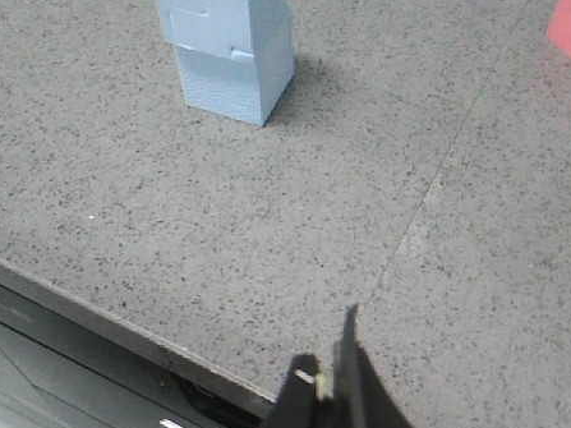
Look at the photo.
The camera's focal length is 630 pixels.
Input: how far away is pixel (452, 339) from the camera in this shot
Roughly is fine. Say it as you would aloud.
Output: Thirty-four centimetres
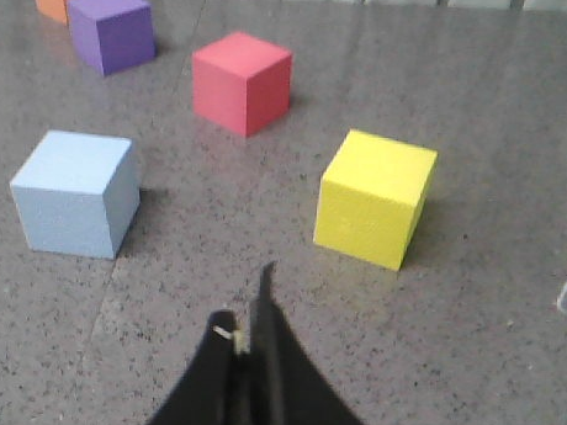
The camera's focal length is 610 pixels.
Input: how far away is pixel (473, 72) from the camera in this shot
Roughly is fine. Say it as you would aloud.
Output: Sixty-one centimetres
